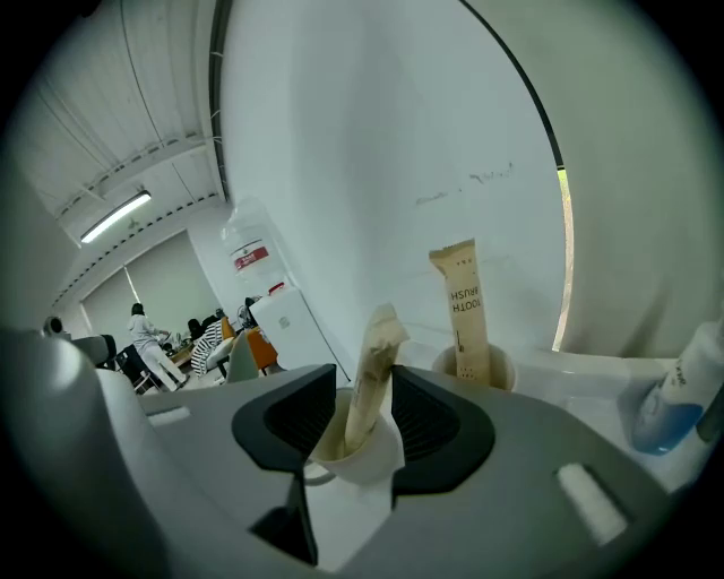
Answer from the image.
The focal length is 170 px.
**Quick one: depth of the point at 406,221?**
It's 220 mm away.

**What's the straight distance from the point at 422,277 over to the flat toothbrush box near 464,307?**
Best guess: 103 mm.

**Based on this photo, what's the distance between the point at 330,232 and the point at 320,191?**
Close to 94 mm.

**Which is closer to the camera if you compare the flat toothbrush box near 464,307 and the point at 422,277?**
That would be the flat toothbrush box near 464,307.

**Where along the depth axis is the point at 378,186, counting from the camera?**
Looks like 224 mm.

**How much distance lies between the point at 406,221 and the point at 378,186, point to point?**
Around 67 mm, point to point.

